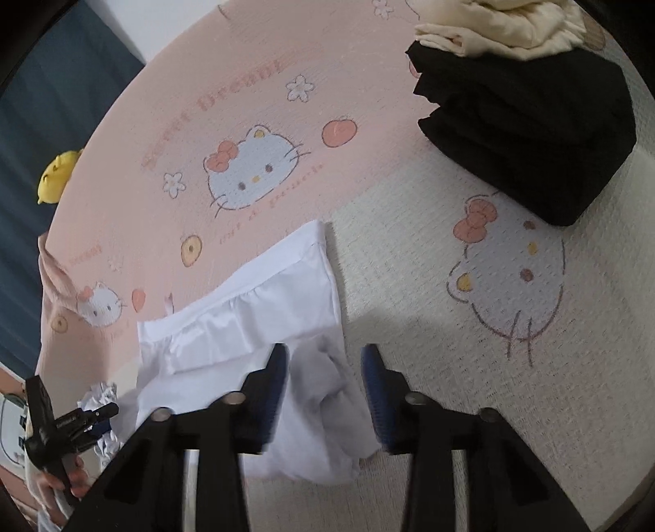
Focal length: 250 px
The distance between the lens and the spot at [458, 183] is 21.4 cm.
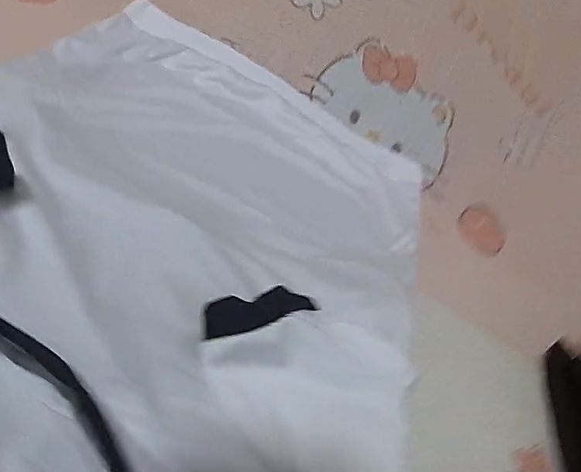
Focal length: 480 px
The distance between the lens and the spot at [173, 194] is 30.0 cm.
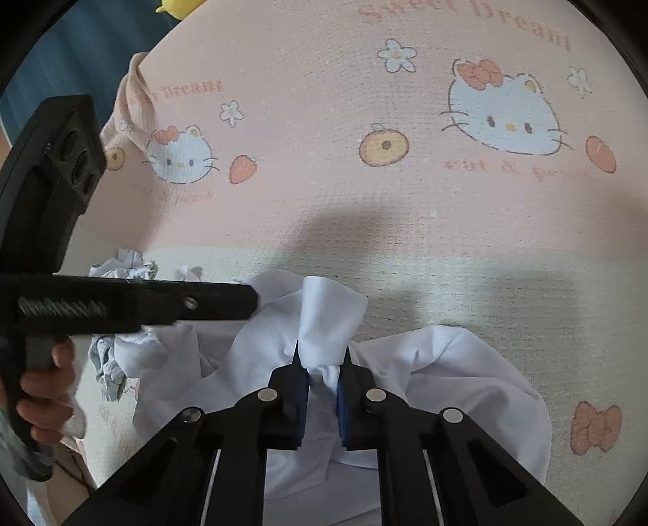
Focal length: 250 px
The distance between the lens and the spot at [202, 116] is 38.1 cm.
